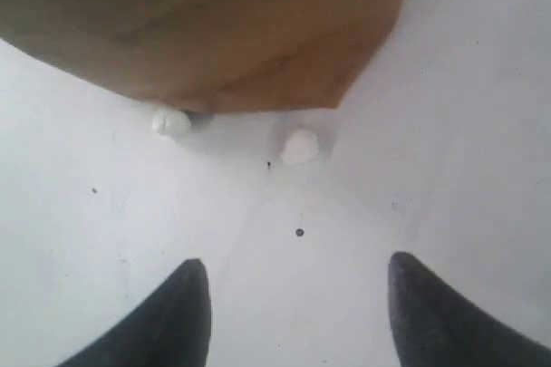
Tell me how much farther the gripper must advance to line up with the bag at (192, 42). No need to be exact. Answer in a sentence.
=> The approach-axis offset between the TCP and the bag at (192, 42) is 8 cm.
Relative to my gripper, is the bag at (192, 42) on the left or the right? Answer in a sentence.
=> To bring the tool in line with the bag at (192, 42), nudge it left.
